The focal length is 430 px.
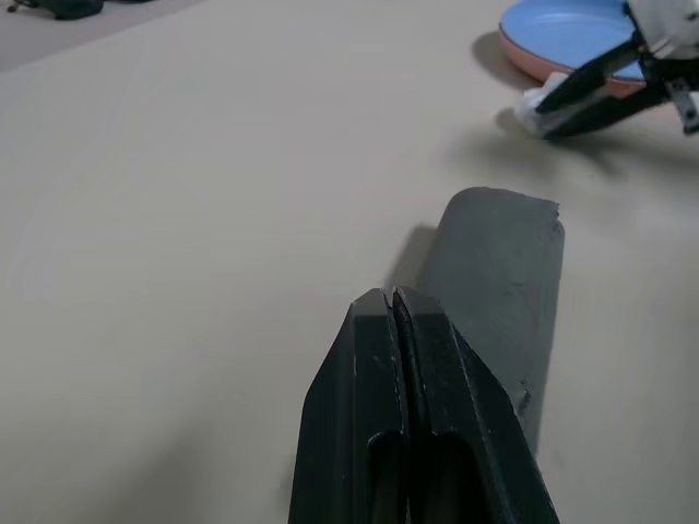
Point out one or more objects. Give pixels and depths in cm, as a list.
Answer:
- salmon pink plate (546,60): 34.7 cm

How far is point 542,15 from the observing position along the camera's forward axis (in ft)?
1.484

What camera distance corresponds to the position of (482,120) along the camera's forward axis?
0.323 metres

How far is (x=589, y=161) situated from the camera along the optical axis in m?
0.289

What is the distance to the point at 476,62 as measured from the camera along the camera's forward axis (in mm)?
396

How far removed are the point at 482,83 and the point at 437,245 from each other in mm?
250

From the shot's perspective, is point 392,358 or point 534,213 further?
point 534,213

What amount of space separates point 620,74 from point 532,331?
0.834ft

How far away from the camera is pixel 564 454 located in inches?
6.17

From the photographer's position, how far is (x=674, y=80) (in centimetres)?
24.7

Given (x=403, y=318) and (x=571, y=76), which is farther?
(x=571, y=76)

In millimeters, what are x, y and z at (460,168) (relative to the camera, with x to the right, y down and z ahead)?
(71, -61, 279)

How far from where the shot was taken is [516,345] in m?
0.142

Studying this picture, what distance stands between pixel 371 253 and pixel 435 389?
0.164 m

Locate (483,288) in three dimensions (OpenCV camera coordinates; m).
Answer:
(0.049, 0.009, 0.160)

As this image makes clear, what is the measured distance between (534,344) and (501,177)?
157 millimetres

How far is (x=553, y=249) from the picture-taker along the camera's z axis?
17.9 cm

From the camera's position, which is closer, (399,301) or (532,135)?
(399,301)
